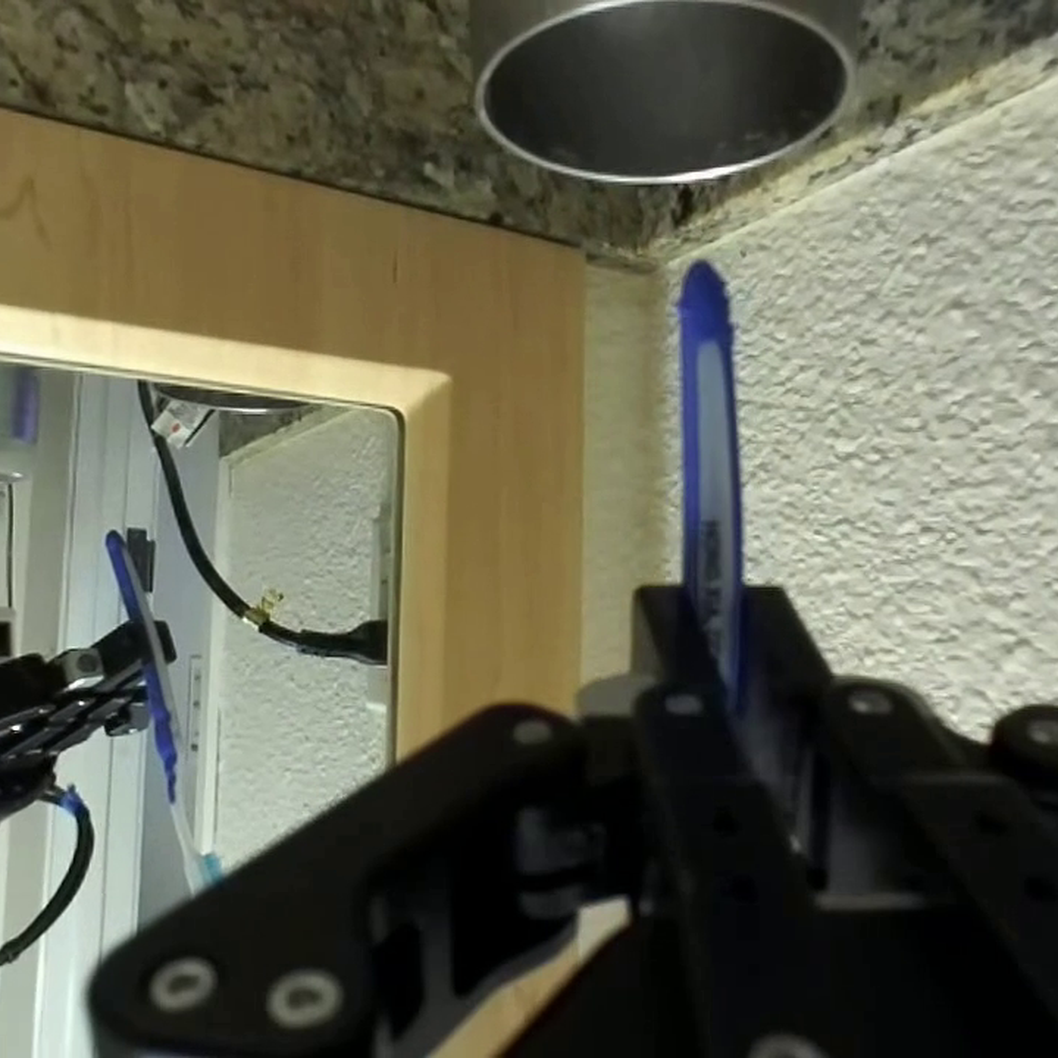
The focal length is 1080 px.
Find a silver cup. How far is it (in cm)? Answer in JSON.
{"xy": [663, 87], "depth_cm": 27.1}
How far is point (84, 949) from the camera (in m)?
1.56
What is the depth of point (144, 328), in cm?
30.8
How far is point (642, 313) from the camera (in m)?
0.42
